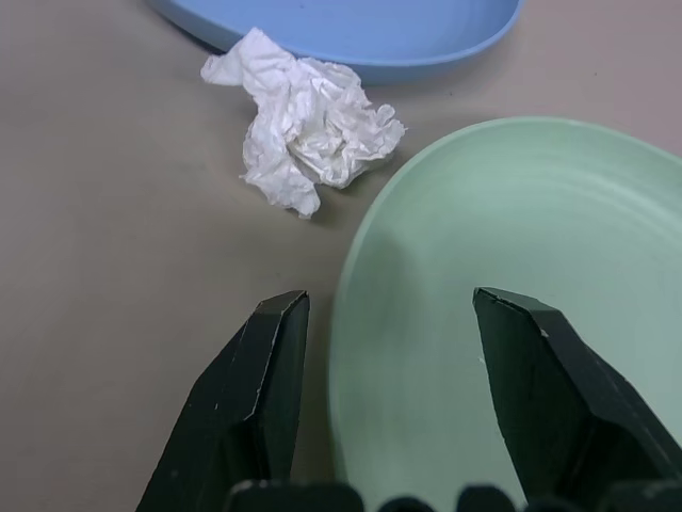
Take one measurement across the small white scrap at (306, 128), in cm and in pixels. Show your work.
True size ≈ 5.0 cm
Opposite edges: (240, 40), (348, 183)
Size in pixels = √((348 - 240)² + (183 - 40)²) = 179 px
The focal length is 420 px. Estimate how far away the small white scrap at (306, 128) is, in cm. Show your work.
Depth = focal length × true size / size in pixels = 420 × 5.0 / 179 = 11.7 cm
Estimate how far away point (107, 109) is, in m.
0.132
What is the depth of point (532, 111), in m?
0.188
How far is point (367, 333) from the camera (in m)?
0.112
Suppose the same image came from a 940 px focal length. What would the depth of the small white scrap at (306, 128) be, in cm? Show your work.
Depth = focal length × true size / size in pixels = 940 × 5.0 / 179 = 26.3 cm
